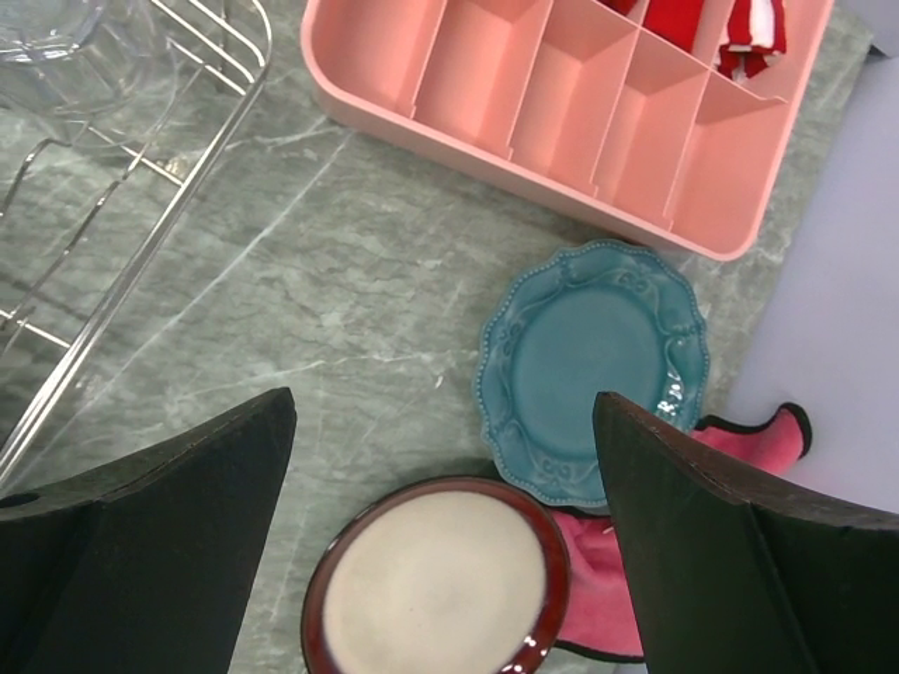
Would a small pan to the left move the pink-red cloth located at (x=600, y=624) closer to the edge of the picture?
=> Yes
If the plate located at (x=600, y=319) were pushed to the right in the image, would it end up nearer the photo's centre?
=> No
For someone facing the lens head-on, which arm, right or left, would have to reach across their body to touch the pink-red cloth located at (x=600, y=624)?
=> Right
